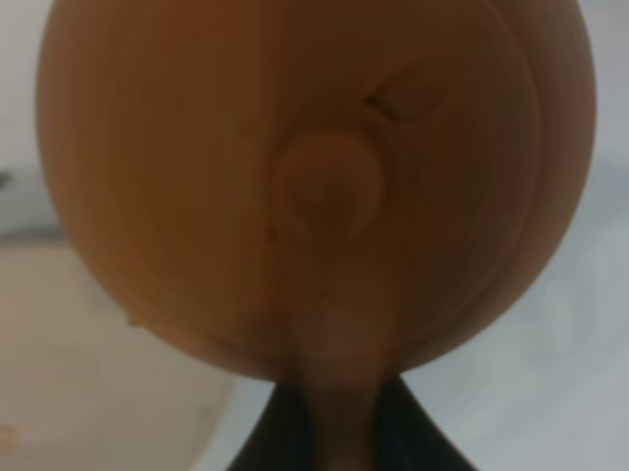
nearest pick (the spot at pixel (291, 445), the saucer @ (70, 379)) ... spot at pixel (291, 445)
3D dist the spot at pixel (291, 445) to the saucer @ (70, 379) (cm) ... 14.8
more distant of the spot at pixel (46, 261) / the spot at pixel (189, 448) ... spot at pixel (189, 448)
the spot at pixel (229, 414) depth estimate (cm) ... 25.2
farther target (the spot at pixel (233, 403), the spot at pixel (474, 450)) ... spot at pixel (474, 450)
the spot at pixel (123, 400) range from camera (cm) ... 22.7
